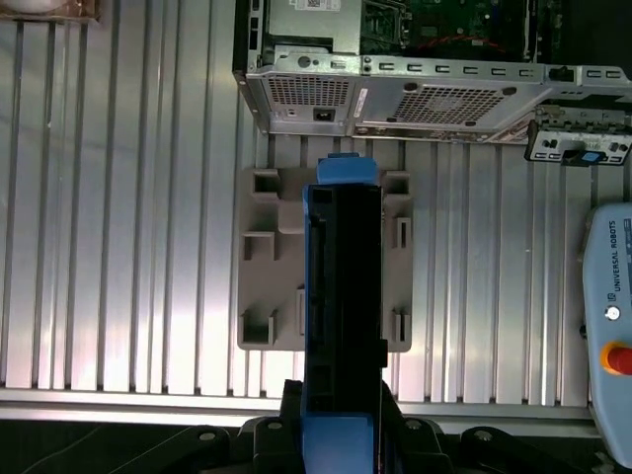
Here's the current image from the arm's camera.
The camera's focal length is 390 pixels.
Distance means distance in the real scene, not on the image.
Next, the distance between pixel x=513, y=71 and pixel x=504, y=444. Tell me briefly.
Somewhere around 294 millimetres.
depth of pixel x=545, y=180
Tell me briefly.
473 millimetres or so.
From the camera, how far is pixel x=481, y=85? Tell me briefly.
About 312 millimetres from the camera.
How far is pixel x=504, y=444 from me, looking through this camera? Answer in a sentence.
The camera is 100 millimetres from pixel x=504, y=444.
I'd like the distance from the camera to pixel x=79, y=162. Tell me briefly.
Close to 474 millimetres.
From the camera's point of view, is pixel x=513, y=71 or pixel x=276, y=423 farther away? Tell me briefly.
Pixel x=513, y=71, by depth.
